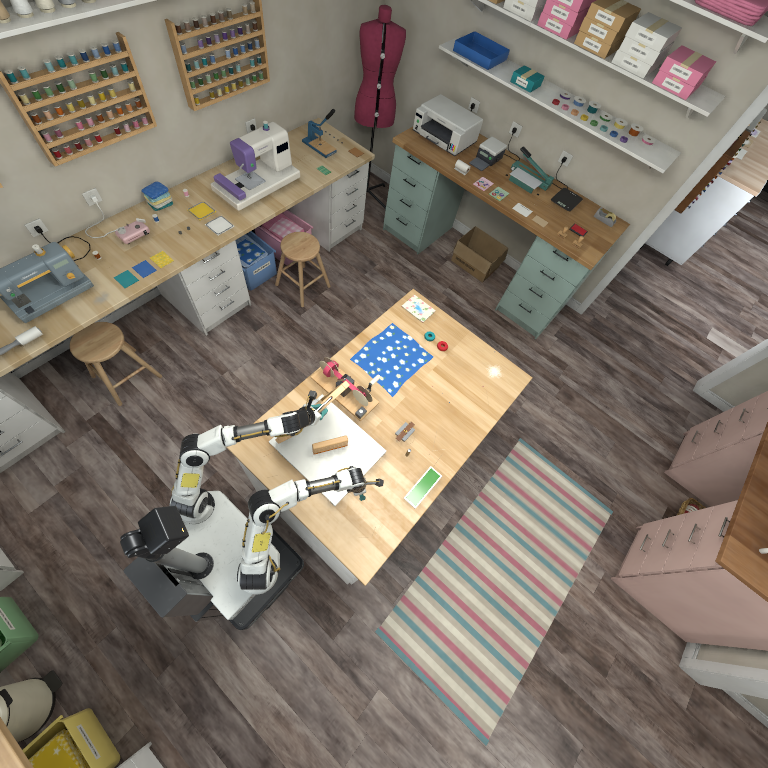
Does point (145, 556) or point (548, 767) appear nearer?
point (145, 556)

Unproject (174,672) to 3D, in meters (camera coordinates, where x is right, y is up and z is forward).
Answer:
(-1.097, -1.511, 2.138)

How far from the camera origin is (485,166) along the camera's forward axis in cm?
304.8

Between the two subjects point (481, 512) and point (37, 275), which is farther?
point (481, 512)

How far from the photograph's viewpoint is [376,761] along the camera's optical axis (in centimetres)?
207.1

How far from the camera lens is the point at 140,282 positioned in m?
2.354

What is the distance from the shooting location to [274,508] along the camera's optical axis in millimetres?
1279

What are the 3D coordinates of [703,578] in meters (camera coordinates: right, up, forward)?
(1.584, -0.964, 2.024)

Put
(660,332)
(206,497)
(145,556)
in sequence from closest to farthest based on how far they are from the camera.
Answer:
(145,556)
(206,497)
(660,332)

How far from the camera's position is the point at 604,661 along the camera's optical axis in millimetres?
2410

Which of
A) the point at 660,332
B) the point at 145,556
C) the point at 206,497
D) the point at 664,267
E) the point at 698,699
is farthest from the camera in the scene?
the point at 664,267

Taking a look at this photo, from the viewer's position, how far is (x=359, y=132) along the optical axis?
3.836m

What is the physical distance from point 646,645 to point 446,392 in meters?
2.037

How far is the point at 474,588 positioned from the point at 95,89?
3.457m

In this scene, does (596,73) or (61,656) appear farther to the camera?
(596,73)

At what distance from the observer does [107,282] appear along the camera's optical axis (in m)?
2.326

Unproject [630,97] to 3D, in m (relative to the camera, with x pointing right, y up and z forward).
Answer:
(1.512, 1.757, 2.504)

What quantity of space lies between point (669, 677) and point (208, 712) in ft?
8.543

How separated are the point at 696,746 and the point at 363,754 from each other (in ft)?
6.089

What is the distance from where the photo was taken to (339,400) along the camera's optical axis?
1982 mm

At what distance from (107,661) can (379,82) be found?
4.105 metres

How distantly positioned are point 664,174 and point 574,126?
0.673m

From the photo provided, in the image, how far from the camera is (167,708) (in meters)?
2.067
